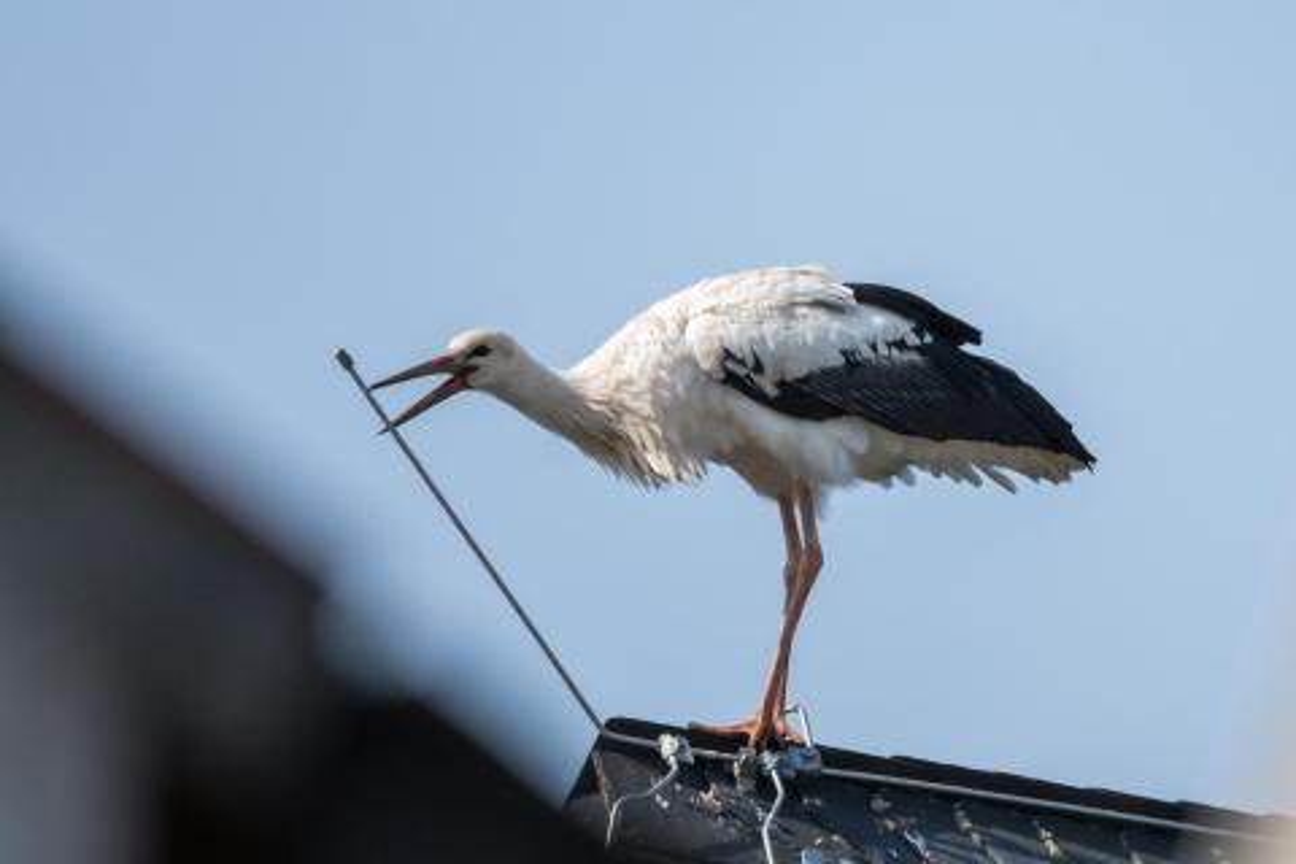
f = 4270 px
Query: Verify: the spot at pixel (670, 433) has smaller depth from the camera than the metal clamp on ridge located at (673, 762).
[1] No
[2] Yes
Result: 1
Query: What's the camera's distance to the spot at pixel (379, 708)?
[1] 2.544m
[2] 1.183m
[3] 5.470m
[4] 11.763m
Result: 1
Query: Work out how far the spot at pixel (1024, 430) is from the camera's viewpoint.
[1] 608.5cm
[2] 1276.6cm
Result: 1
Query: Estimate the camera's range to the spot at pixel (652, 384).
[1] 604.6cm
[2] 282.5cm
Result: 1
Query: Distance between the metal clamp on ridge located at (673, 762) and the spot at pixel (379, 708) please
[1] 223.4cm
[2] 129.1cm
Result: 1
